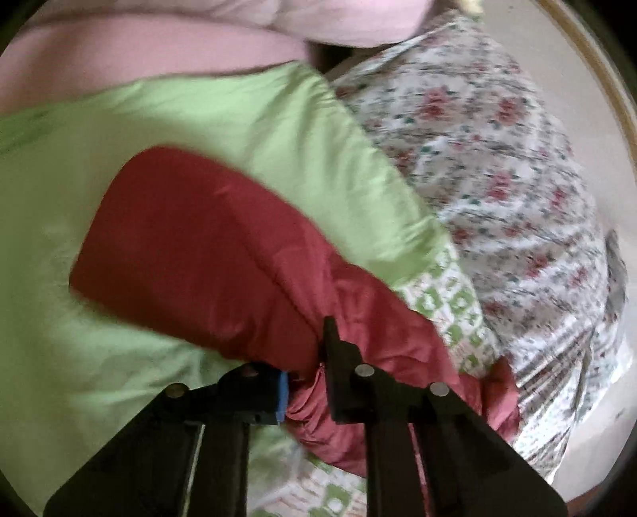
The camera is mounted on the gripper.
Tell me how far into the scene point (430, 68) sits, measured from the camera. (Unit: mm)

224 mm.

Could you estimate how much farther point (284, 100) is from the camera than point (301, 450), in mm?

It's 137 mm deeper.

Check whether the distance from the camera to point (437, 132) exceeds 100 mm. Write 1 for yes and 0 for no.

1

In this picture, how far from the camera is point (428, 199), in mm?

Somewhere near 318 mm.

